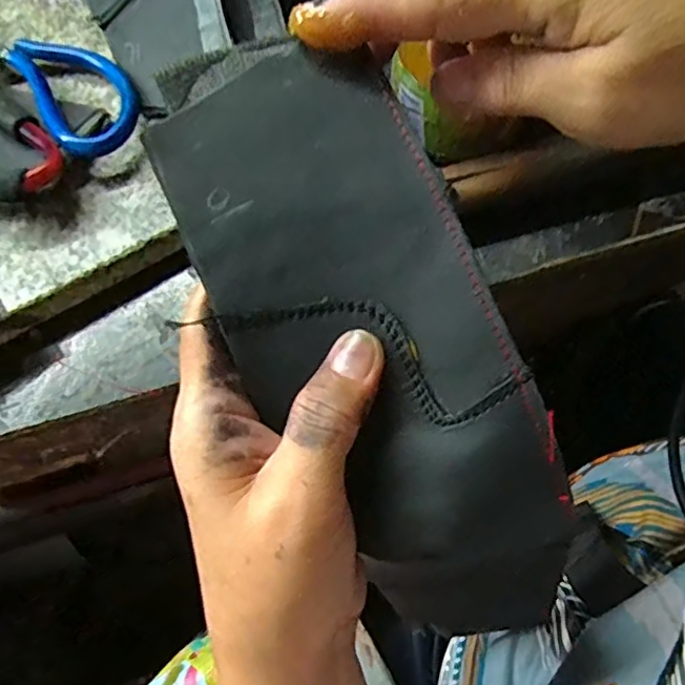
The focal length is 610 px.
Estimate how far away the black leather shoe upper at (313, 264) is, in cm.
19.6
